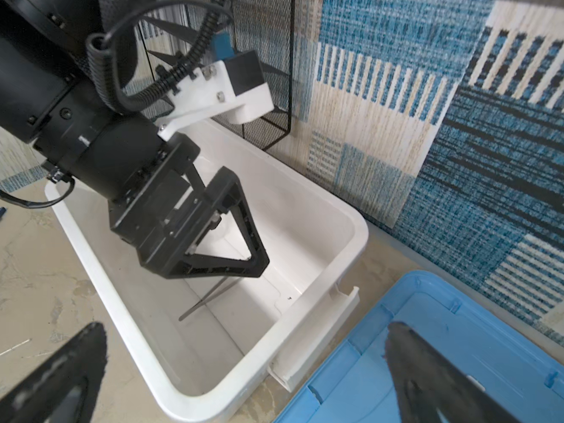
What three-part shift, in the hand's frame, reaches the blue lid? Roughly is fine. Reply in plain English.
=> Relative to the gripper's fingertips, the blue lid is positioned 11 cm right, 27 cm down and 12 cm forward.
